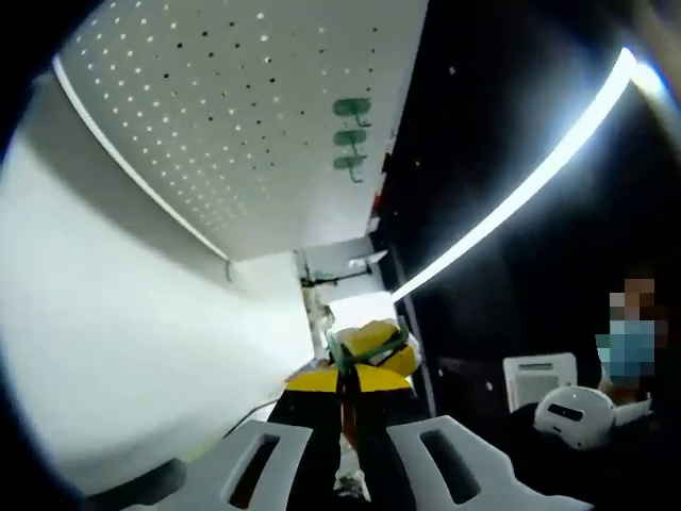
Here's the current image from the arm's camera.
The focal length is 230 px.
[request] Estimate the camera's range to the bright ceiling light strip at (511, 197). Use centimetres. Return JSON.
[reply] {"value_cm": 147.0}
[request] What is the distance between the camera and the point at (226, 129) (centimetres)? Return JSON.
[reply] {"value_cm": 20.6}
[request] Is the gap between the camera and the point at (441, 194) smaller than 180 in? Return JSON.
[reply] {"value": true}
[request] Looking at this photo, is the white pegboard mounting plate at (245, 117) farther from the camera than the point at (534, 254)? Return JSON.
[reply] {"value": false}
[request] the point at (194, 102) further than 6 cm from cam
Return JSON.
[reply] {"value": true}
